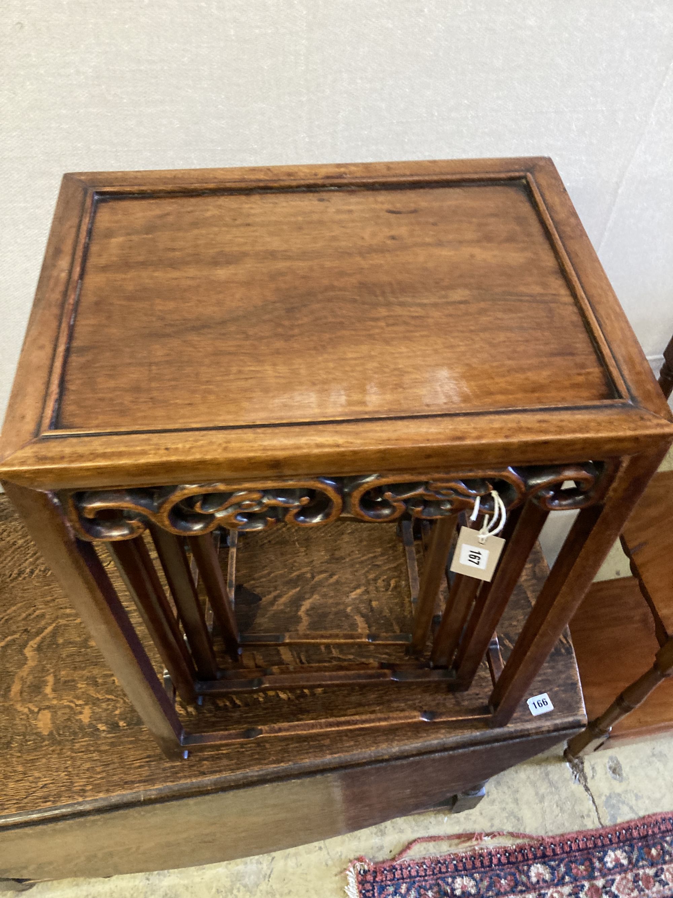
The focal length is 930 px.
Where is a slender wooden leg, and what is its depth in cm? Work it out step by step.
Pixel: (498, 590)
Edge pixels: (460, 680), (536, 505)
Size in pixels = √((536 - 460)² + (680 - 505)²) = 191 px
Real size ≈ 18.9 cm
Depth = focal length · real size / size in pixels = 930 · 18.9 / 191 = 92.0 cm
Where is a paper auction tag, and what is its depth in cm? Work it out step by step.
Pixel: (476, 554)
Edge pixels: (456, 547), (497, 562)
Size in pixels = √((497 - 456)² + (562 - 547)²) = 44 px
Real size ≈ 3.7 cm
Depth = focal length · real size / size in pixels = 930 · 3.7 / 44 = 78.2 cm
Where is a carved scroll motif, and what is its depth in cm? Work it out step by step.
Pixel: (324, 502)
Edge pixels: (68, 516), (607, 484)
Size in pixels = √((607 - 68)² + (516 - 484)²) = 540 px
Real size ≈ 41.9 cm
Depth = focal length · real size / size in pixels = 930 · 41.9 / 540 = 72.2 cm
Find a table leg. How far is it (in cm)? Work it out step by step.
Pixel: (431, 579)
Edge pixels: (415, 653), (447, 516)
Size in pixels = √((447 - 415)² + (653 - 516)²) = 141 px
Real size ≈ 14.7 cm
Depth = focal length · real size / size in pixels = 930 · 14.7 / 141 = 97.0 cm
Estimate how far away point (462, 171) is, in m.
0.883
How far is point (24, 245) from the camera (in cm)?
107.2
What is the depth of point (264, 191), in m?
0.870
